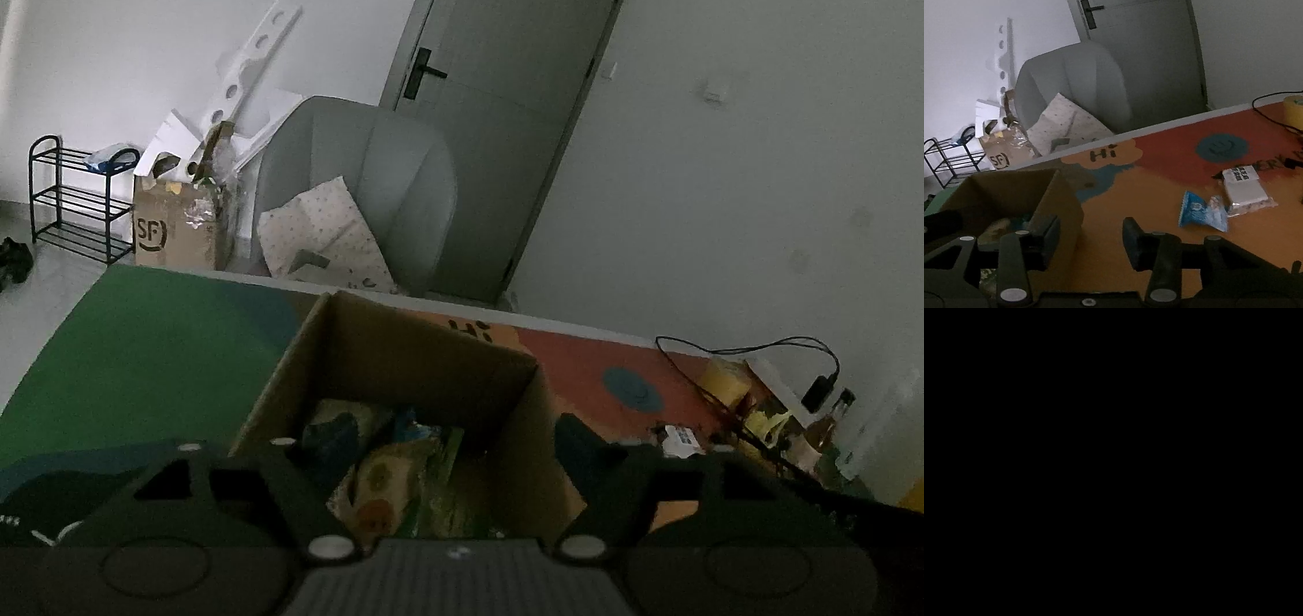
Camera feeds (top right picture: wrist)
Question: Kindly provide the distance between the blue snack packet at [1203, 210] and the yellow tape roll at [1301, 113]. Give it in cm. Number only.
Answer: 28.3

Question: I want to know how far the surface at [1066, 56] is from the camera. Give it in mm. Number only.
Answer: 1019

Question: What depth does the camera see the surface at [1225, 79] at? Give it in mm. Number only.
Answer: 1510

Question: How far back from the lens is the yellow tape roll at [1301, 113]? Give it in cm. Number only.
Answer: 35.9

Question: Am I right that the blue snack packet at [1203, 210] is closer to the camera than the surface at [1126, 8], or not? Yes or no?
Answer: Yes

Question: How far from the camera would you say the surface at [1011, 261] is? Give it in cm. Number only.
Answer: 7.0

